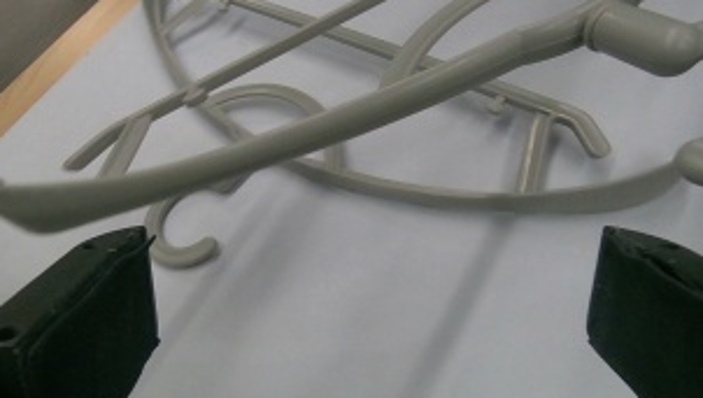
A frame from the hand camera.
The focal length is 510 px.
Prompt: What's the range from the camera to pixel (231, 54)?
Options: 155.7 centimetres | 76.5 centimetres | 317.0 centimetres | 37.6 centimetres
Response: 37.6 centimetres

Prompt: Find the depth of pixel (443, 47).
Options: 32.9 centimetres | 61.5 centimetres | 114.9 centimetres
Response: 32.9 centimetres

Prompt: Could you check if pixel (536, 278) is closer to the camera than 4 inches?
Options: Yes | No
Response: No

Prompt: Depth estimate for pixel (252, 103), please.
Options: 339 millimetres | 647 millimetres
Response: 339 millimetres

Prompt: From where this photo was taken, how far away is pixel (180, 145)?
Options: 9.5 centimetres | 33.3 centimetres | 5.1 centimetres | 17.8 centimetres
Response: 33.3 centimetres

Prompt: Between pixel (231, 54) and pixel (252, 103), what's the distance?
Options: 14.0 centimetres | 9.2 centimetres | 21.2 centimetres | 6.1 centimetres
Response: 6.1 centimetres

